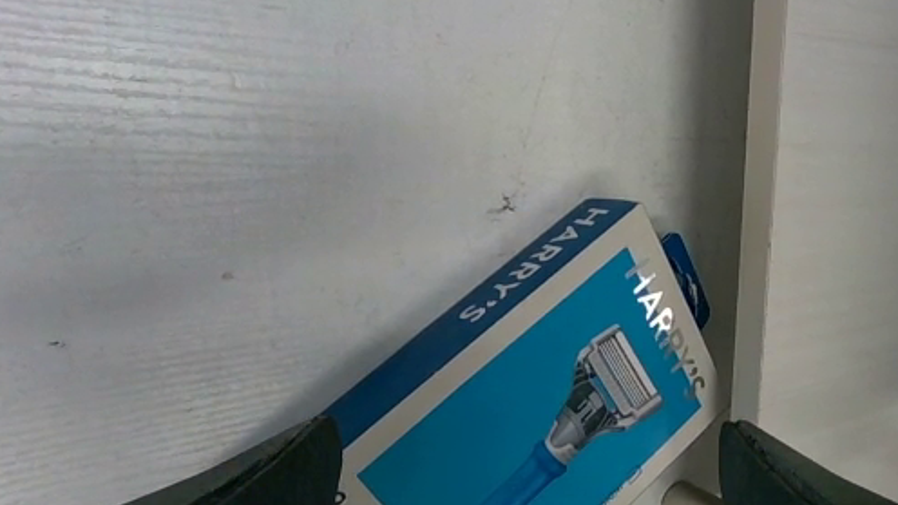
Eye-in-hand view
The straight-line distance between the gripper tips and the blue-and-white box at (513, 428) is 5 inches.
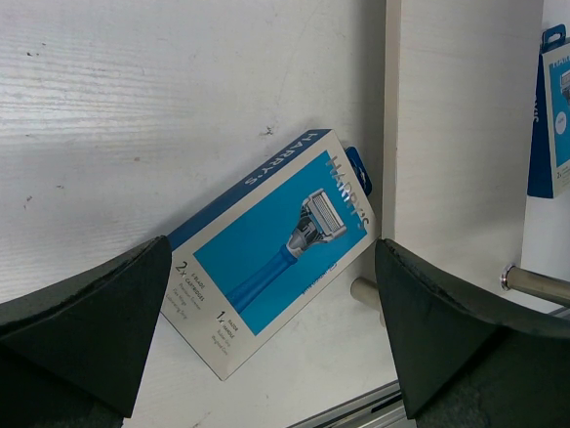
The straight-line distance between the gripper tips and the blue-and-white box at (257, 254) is 6 inches.
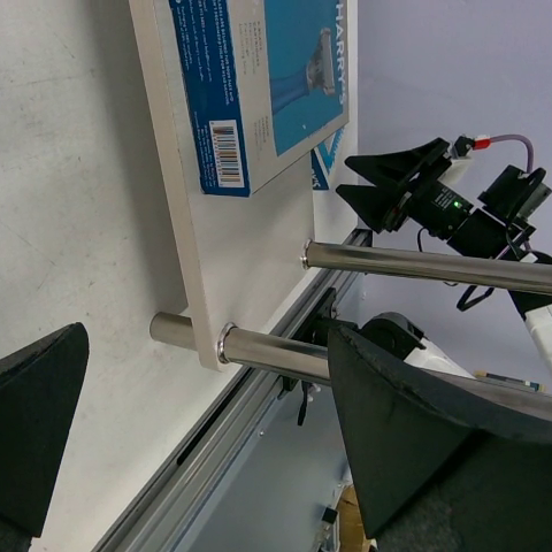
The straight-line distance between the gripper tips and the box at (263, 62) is 7 inches.
